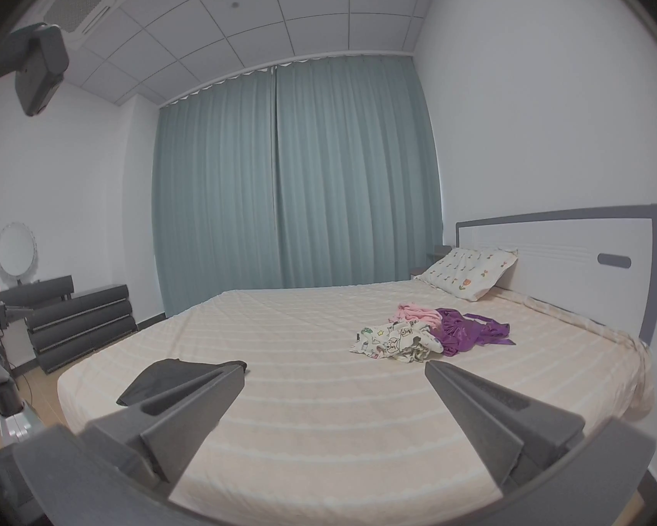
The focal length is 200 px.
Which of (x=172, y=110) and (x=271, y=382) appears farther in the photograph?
(x=172, y=110)

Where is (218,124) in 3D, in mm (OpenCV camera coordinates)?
(-1253, -1578, 1821)

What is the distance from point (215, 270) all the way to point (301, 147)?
1.574 meters

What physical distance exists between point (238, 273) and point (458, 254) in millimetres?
2042

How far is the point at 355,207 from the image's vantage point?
184.8 centimetres

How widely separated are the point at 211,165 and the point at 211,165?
13 mm

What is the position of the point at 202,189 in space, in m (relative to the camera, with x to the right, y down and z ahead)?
(-1.392, -0.814, 1.923)

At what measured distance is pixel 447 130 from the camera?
1416 millimetres

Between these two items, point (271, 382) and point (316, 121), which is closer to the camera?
point (271, 382)

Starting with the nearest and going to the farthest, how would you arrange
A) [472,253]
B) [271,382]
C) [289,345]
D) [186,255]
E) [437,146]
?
[271,382], [289,345], [472,253], [437,146], [186,255]

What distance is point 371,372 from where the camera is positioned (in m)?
0.502

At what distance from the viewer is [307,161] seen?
182.6 cm

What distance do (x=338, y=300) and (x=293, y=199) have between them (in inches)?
44.83

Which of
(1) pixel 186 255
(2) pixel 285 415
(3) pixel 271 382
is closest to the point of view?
(2) pixel 285 415

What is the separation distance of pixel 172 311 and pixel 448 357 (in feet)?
9.443

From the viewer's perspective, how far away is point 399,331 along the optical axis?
0.578m

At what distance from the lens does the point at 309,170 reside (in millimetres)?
1835

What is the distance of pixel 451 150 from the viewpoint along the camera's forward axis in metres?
1.436

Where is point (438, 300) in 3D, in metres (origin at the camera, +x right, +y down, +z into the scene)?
(0.598, 0.203, 0.991)

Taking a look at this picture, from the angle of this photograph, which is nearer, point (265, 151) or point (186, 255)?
point (265, 151)

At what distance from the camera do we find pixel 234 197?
75.37 inches

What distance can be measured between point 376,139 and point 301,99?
0.918m

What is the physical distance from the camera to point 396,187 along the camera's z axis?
1801mm
